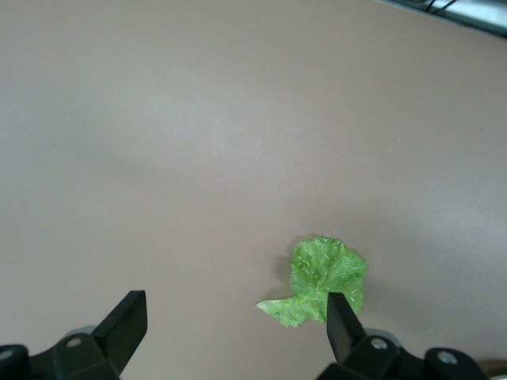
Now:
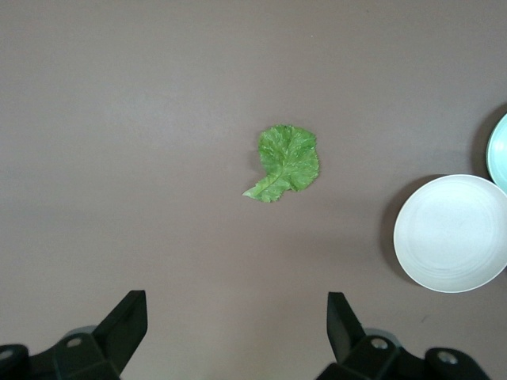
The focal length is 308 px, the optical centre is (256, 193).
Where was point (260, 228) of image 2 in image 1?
[265, 351]
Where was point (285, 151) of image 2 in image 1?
[324, 271]
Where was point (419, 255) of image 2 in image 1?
out of view
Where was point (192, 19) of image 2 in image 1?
[257, 81]
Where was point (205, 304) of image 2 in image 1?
out of view
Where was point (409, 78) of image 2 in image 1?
out of view
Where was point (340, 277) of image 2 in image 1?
out of view
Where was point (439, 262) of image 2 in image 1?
out of view
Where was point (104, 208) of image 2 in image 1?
[92, 266]
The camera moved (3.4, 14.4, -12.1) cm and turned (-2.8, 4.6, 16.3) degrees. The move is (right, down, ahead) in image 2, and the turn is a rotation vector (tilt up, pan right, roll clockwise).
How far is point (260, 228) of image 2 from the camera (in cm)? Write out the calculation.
In image 1: (265, 351)
Lens distortion: small
Without the rotation = (265, 351) rotated by (2.8, -4.6, -16.3) degrees = (281, 327)
Parallax in y = 327 - 228 = 99 px
Pixels from centre = 327 - 193 = 134 px
Depth = (focal length * move down - pixels from centre * move ahead) / parallax = (308 * 14.4 - 134 * (-12.1)) / 99 = (4435.2 - (-1621.4)) / 99 = 6056.6 / 99 = 61.2 cm
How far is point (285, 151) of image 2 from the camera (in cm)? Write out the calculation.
In image 1: (324, 271)
Lens distortion: small
Without the rotation = (324, 271) rotated by (2.8, -4.6, -16.3) degrees = (315, 236)
Parallax in y = 236 - 151 = 85 px
Pixels from centre = 236 - 193 = 43 px
Depth = (focal length * move down - pixels from centre * move ahead) / parallax = (308 * 14.4 - 43 * (-12.1)) / 85 = (4435.2 - (-520.3)) / 85 = 4955.5 / 85 = 58.3 cm
